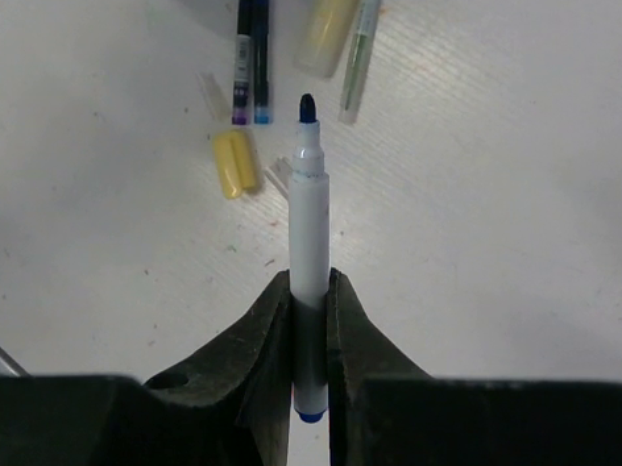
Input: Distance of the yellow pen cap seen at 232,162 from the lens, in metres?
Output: The distance between the lens and the yellow pen cap seen at 232,162 is 0.35 m.
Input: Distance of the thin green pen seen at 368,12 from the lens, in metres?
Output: The distance between the lens and the thin green pen seen at 368,12 is 0.31 m.
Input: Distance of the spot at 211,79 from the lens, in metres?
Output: The distance between the lens and the spot at 211,79 is 0.36 m.
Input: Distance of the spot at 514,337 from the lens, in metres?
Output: The distance between the lens and the spot at 514,337 is 0.30 m.
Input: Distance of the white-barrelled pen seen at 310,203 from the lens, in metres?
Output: The distance between the lens and the white-barrelled pen seen at 310,203 is 0.11 m.
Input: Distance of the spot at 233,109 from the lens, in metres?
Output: The distance between the lens and the spot at 233,109 is 0.35 m.
